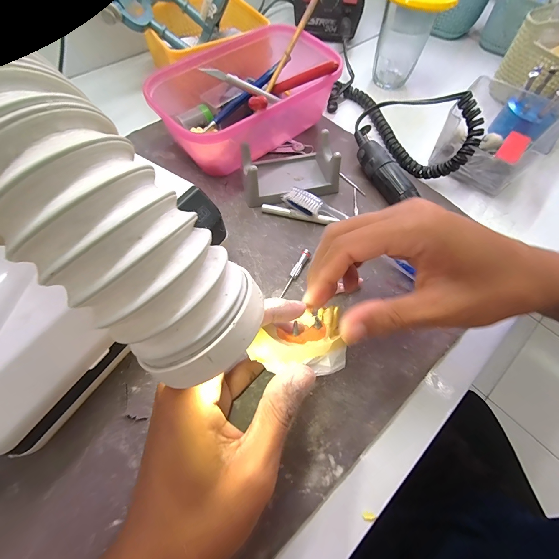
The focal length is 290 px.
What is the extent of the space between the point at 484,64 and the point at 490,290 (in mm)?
513

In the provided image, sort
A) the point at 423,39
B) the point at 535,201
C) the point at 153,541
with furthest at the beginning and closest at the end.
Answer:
the point at 423,39, the point at 535,201, the point at 153,541

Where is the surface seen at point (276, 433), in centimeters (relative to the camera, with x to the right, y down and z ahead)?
(-0.1, 7.6, 14.2)

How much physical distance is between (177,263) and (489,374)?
45.79 inches

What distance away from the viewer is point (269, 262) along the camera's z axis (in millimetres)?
263

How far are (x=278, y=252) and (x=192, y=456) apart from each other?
0.585 ft

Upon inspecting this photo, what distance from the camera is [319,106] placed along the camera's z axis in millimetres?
346

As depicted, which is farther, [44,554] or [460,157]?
[460,157]

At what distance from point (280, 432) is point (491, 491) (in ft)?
1.351

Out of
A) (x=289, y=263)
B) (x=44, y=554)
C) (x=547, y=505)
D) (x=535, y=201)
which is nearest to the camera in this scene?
(x=44, y=554)

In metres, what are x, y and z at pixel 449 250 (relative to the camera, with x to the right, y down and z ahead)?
(0.086, -0.015, 0.145)

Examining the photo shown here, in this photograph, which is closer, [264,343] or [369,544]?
[264,343]

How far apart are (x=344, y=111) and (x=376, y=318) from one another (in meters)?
0.338

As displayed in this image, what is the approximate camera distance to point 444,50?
1.546 feet

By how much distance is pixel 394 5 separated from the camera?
0.334 meters

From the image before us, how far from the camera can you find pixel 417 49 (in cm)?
36.9

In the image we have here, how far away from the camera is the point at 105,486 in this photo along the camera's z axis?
178 mm

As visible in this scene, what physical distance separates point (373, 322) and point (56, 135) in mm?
151

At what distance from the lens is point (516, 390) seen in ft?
2.992

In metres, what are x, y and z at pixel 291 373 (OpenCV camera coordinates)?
(0.006, 0.051, 0.156)

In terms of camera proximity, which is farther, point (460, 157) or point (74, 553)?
point (460, 157)

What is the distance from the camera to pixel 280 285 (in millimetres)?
252

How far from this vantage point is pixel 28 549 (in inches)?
6.45
